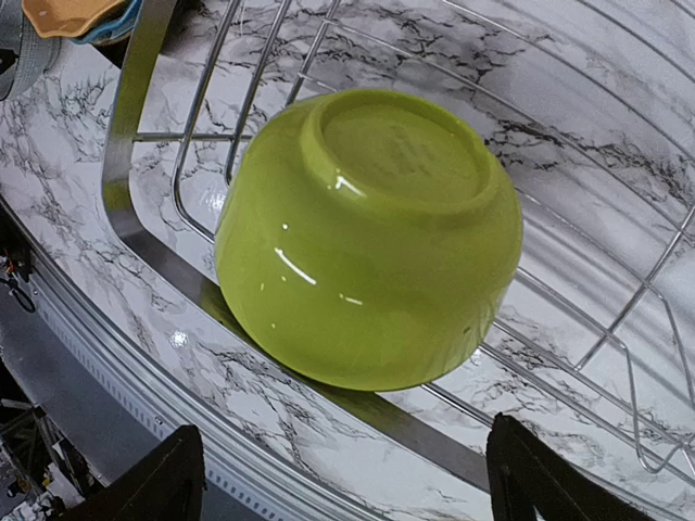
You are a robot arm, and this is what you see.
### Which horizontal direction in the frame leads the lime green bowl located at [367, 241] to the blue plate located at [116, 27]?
Left

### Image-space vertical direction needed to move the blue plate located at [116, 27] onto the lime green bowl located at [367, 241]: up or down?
Down

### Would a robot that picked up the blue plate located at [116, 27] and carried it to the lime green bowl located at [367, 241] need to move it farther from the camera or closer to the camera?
Closer

